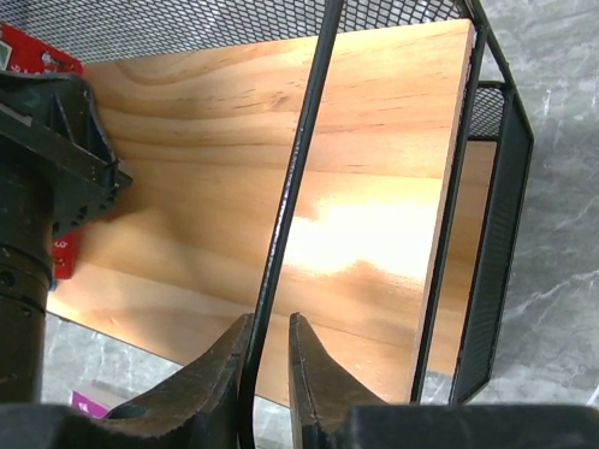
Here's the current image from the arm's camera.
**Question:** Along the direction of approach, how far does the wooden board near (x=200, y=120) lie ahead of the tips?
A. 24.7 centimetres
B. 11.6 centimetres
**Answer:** B

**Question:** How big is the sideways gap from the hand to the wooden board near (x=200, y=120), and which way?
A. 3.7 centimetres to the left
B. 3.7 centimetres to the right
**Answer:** A

